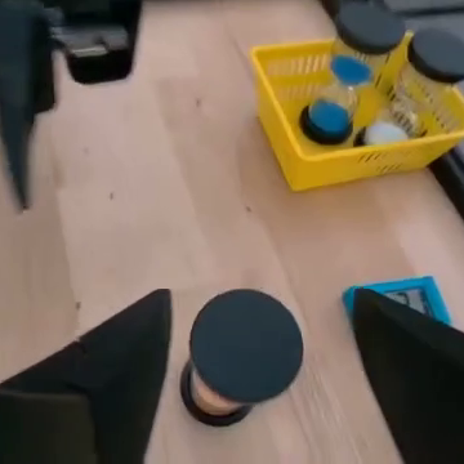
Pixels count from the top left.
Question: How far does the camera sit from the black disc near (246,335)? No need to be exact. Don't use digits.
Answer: seventeen centimetres

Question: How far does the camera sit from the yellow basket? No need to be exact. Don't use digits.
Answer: thirty-three centimetres

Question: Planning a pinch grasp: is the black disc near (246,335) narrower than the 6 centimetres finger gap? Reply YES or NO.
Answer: YES

